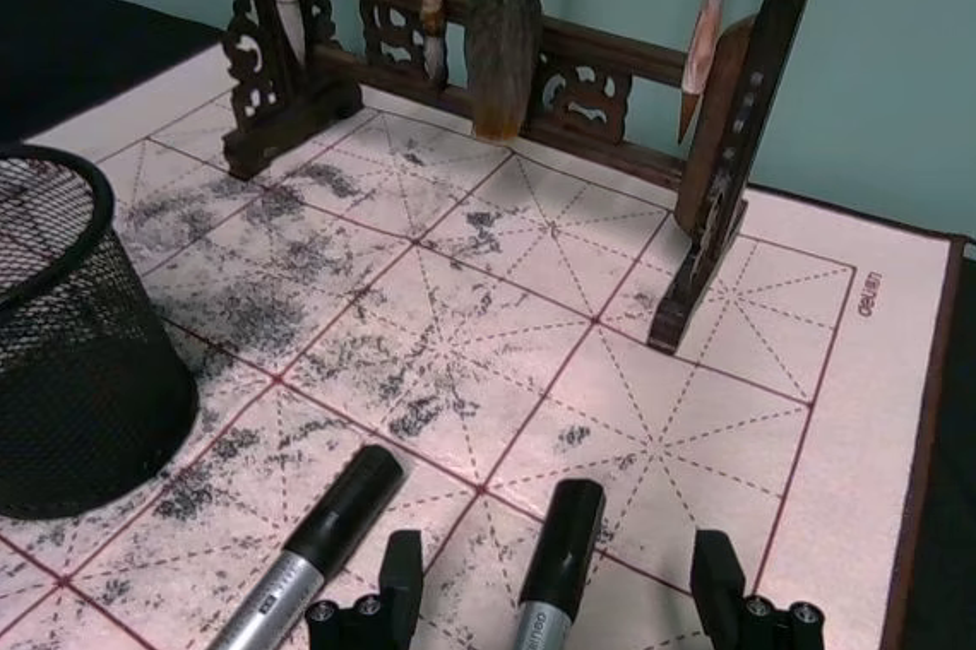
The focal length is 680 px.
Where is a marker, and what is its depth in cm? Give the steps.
Location: (327, 536)
Opposite edges: (251, 593), (293, 625)
Apparent span = √((293 − 251)² + (625 − 593)²) = 53 px
Real span ≈ 1.6 cm
Distance = focal length × real span / apparent span = 680 × 1.6 / 53 = 20.5 cm
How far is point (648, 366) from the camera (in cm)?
28.9
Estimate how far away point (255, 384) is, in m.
0.276
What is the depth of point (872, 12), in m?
0.312
